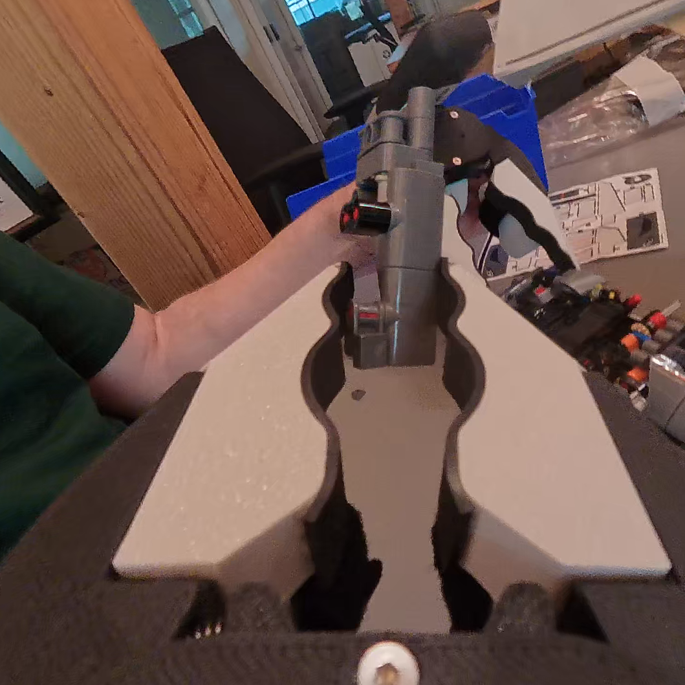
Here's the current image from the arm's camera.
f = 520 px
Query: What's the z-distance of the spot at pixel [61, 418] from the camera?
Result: The picture puts the spot at pixel [61, 418] at a depth of 16.0in.
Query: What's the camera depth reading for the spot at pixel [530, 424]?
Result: As far as I can tell, the spot at pixel [530, 424] is 3.2in from the camera.
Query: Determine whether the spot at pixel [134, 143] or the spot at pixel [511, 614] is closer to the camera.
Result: Comparing how far the spot at pixel [134, 143] and the spot at pixel [511, 614] are from the camera, the nearer is the spot at pixel [511, 614].
